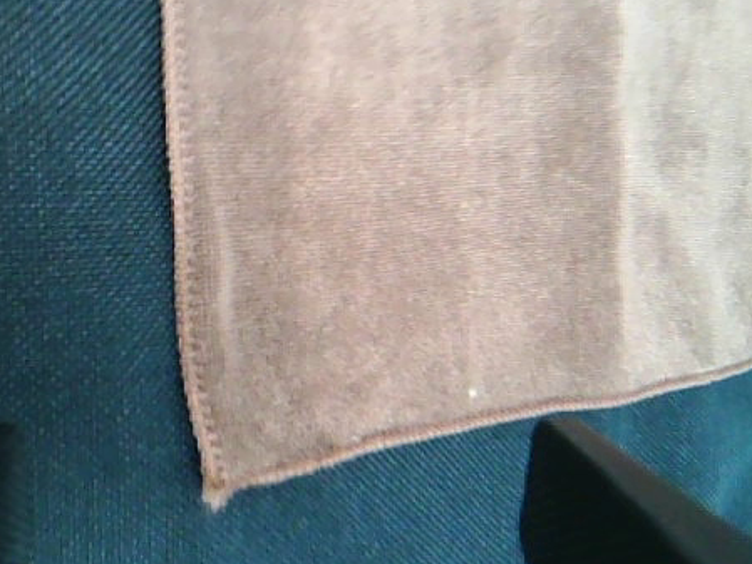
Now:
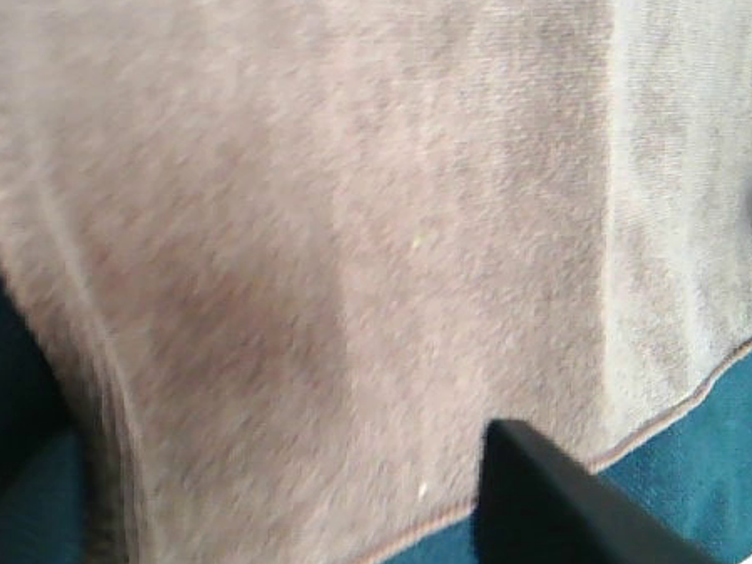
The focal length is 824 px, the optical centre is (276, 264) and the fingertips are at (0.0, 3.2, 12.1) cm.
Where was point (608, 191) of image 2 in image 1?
[623, 181]
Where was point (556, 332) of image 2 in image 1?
[582, 288]
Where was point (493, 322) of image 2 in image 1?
[529, 275]
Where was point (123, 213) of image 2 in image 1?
[255, 155]
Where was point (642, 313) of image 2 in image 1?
[667, 291]
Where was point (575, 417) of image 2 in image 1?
[599, 358]
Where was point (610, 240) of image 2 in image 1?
[629, 221]
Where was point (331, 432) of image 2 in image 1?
[390, 328]
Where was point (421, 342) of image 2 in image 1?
[468, 280]
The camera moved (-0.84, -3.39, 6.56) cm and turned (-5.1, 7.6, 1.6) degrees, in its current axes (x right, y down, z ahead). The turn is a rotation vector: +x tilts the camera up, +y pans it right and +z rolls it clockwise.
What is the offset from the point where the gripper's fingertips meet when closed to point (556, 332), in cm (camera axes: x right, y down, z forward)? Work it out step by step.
In image 1: (582, 288)
Lens distortion: small
Corrected for the turn = (582, 288) rotated by (5.1, -7.6, -1.6) degrees = (463, 208)
Parallax in y = 208 - 332 = -124 px
Pixels from centre = 208 - 264 = -56 px
Depth = (focal length * move down - pixels from centre * move ahead) / parallax = (824 * (-3.39) - (-56) * 6.56) / (-124) = (-2793.36 - (-367.36)) / (-124) = -2426 / (-124) = 19.6 cm
Right of the camera = (x - centre x) * depth / focal length = (556 - 276) * 19.6 / 824 = 6.7 cm
Down from the camera = (y - centre y) * depth / focal length = (332 - 264) * 19.6 / 824 = 1.6 cm
Offset = (right, down, depth) - fingertips = (6.7, 1.6, 19.6) - (0.0, 3.2, 12.1) = (6.7, -1.6, 7.5) cm
Would closing now pinch that exact spot? no
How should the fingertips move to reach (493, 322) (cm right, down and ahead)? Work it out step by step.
In image 1: (529, 275)
Lens distortion: small
Corrected for the turn = (529, 275) rotated by (5.1, -7.6, -1.6) degrees = (413, 197)
Parallax in y = 197 - 322 = -125 px
Pixels from centre = 197 - 264 = -67 px
Depth = (focal length * move down - pixels from centre * move ahead) / parallax = (824 * (-3.39) - (-67) * 6.56) / (-125) = (-2793.36 - (-439.52)) / (-125) = -2353.84 / (-125) = 18.8 cm
Right of the camera = (x - centre x) * depth / focal length = (493 - 276) * 18.8 / 824 = 5.0 cm
Down from the camera = (y - centre y) * depth / focal length = (322 - 264) * 18.8 / 824 = 1.3 cm
Offset = (right, down, depth) - fingertips = (5.0, 1.3, 18.8) - (0.0, 3.2, 12.1) = (5.0, -1.9, 6.7) cm
Would closing now pinch that exact spot? no
